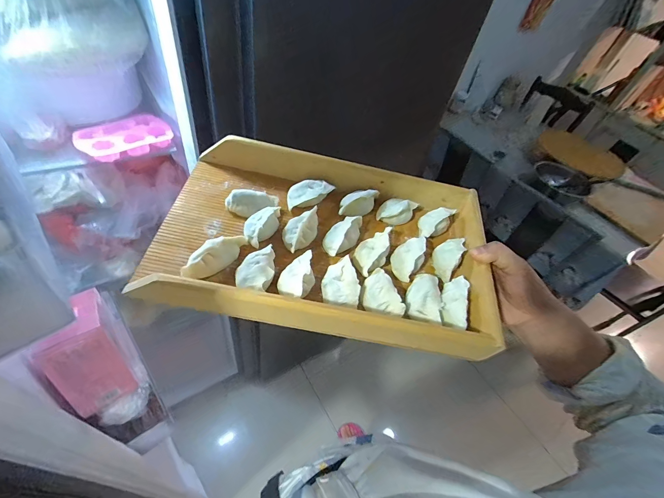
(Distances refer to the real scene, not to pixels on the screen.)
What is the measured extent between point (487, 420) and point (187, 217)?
1764 millimetres

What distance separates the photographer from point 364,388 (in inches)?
61.09

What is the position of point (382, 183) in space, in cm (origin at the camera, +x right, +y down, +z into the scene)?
(6.2, -8.1, 38.5)

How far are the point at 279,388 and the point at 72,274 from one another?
98.4 centimetres

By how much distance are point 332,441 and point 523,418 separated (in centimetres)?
91.0

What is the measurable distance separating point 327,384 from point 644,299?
1628 mm

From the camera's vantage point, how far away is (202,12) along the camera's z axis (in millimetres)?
399

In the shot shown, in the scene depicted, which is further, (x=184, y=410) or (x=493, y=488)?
(x=184, y=410)

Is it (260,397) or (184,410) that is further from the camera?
(260,397)

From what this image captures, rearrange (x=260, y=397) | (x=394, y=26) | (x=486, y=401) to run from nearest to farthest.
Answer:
(x=394, y=26) → (x=260, y=397) → (x=486, y=401)

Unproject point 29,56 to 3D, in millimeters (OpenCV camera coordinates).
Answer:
(-471, -300, 486)

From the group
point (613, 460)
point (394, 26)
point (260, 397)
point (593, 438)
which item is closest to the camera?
point (613, 460)

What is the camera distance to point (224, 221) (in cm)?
35.0

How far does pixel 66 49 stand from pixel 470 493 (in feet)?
2.632

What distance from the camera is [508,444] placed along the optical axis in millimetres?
1515

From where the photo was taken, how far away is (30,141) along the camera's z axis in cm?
54.8

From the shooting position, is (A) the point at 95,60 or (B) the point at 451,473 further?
(A) the point at 95,60

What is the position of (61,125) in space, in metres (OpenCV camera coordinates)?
(-0.511, -0.233, 0.588)

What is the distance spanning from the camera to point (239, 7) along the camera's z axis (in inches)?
15.86

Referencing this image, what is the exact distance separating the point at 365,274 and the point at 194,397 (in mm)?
1249

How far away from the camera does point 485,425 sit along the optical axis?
1.547m

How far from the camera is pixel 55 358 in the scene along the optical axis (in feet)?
1.297

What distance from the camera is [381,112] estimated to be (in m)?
0.776
